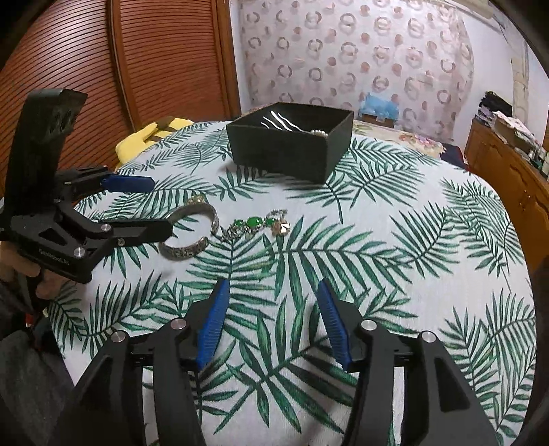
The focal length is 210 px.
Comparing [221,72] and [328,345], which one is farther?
[221,72]

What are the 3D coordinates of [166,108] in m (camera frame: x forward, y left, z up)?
(0.836, 0.541, 0.624)

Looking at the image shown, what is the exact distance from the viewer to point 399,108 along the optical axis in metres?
1.474

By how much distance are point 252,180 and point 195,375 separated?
0.202 meters

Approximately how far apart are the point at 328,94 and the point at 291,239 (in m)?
2.107

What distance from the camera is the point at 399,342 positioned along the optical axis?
0.064 m

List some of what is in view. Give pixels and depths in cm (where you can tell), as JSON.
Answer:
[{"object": "slatted wooden door", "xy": [102, 69]}, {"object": "box", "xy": [292, 140], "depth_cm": 20.3}, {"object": "bangle", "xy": [190, 236]}]

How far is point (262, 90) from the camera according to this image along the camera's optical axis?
1.928 metres

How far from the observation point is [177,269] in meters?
0.160

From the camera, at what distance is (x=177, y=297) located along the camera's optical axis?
142 millimetres

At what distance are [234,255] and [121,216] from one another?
6.89 inches

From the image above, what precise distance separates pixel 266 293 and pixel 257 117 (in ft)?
0.806

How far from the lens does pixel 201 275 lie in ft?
0.509

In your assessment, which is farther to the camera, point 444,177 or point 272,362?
point 444,177

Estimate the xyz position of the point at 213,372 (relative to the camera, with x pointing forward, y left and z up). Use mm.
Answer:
(104, 37, -86)

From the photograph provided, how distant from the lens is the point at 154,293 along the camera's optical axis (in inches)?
5.70

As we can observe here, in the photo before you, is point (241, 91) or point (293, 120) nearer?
point (293, 120)

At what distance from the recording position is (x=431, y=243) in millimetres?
154
